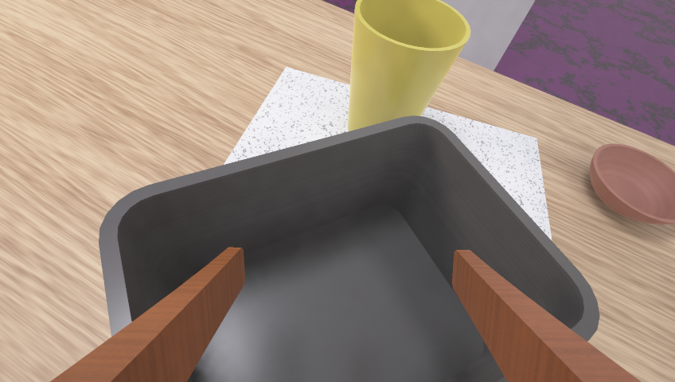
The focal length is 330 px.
Align with the cup: left or right?
(A) left
(B) right
(B)

In this camera frame, is the cup above or below where the gripper is pointing, i.e. should it move up or down?
(A) down
(B) up
(B)

Compute the distance along the gripper's forward axis from the finger tips to the bowl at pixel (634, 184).
(A) 9.3 centimetres
(B) 17.6 centimetres
(B)

What direction, left or right, puts the gripper in line with the bowl?
(A) left
(B) right
(B)

What is the projected distance from the fingertips to the spot at pixel (175, 259) along the approach direction?
(A) 5.7 centimetres
(B) 3.9 centimetres
(C) 2.6 centimetres
(D) 8.3 centimetres
(B)

Distance the end effector must still advance to draw even with the bin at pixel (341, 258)?
(A) 16.1 centimetres
(B) 8.0 centimetres
(B)

Determine the left-right offset of the bin from the fingertips.
0.4 centimetres to the left

